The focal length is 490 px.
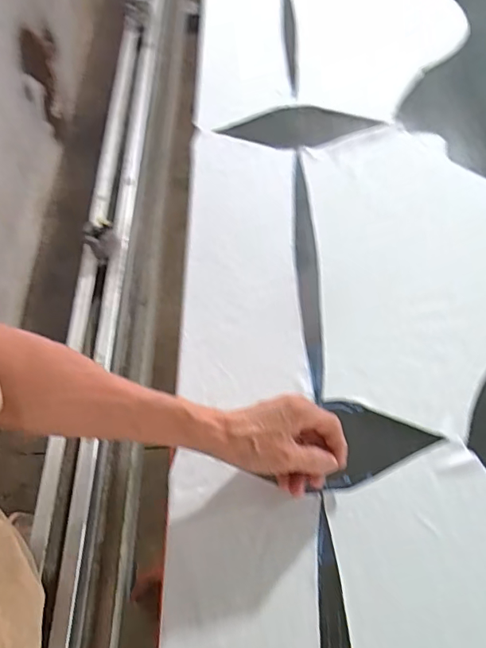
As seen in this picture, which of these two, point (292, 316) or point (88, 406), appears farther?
point (292, 316)

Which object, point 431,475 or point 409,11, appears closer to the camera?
point 431,475

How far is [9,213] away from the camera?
1.590 metres

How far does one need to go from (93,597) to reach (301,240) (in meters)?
0.479

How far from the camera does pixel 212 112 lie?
1251 mm

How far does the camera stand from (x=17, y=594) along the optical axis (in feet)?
1.057

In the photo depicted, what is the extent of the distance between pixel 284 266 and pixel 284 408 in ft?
0.832

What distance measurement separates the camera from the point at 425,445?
484 mm

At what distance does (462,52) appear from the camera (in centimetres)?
85.5

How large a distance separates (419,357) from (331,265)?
6.70 inches

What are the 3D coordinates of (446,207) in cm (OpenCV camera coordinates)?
(26.8, -14.8, 65.7)

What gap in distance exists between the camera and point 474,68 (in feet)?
2.706

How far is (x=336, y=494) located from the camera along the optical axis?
1.527 feet

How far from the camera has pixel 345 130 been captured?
0.772 m

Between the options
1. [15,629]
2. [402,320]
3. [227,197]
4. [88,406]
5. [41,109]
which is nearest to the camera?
[15,629]

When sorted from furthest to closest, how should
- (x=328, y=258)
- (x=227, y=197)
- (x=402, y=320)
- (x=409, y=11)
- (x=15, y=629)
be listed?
(x=409, y=11) > (x=227, y=197) > (x=328, y=258) > (x=402, y=320) > (x=15, y=629)

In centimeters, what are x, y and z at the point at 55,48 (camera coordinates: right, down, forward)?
(-59.5, -86.6, 175.0)

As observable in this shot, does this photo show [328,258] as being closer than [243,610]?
No

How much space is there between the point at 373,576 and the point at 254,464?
153 mm

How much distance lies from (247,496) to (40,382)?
225 millimetres

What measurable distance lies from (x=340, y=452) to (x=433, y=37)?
1.067 metres

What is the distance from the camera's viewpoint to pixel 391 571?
16.62 inches

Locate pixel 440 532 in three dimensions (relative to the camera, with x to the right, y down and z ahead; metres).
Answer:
(0.186, 0.197, 0.435)
